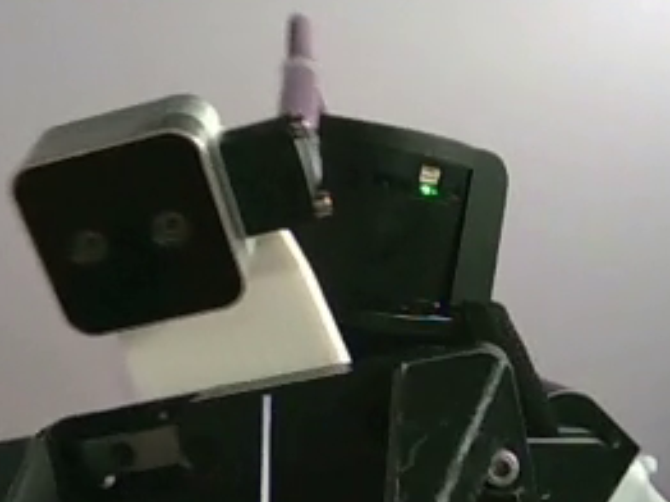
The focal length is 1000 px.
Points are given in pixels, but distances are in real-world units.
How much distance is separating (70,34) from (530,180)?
34.1 cm

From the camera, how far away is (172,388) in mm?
223

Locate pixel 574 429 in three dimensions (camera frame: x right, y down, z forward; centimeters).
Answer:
(7.8, 5.8, 33.1)

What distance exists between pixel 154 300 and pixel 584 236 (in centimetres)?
55.1

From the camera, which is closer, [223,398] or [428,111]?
[223,398]

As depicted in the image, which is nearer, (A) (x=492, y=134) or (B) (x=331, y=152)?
(B) (x=331, y=152)

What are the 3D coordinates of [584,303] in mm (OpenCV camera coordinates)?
(175, 38, 720)

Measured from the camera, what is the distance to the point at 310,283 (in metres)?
0.217

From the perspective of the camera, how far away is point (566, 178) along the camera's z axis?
71.5 centimetres

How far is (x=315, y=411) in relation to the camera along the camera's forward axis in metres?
0.209

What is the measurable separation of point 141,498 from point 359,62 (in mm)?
531

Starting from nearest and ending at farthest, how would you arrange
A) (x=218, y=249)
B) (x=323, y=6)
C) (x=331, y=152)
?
(x=218, y=249) < (x=331, y=152) < (x=323, y=6)

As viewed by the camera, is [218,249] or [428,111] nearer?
[218,249]

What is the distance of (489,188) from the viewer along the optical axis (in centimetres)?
31.0

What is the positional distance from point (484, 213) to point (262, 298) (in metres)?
0.114

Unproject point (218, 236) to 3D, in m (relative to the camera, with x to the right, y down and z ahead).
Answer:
(-0.024, -0.003, 0.204)

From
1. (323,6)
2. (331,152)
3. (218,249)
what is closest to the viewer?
(218,249)

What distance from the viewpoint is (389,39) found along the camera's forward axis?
711 mm

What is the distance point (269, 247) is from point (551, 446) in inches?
5.56

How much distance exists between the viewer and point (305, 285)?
0.215m

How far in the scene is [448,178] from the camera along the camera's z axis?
28.9 cm

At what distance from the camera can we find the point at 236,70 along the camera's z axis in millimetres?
712

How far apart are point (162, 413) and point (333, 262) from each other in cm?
8.2
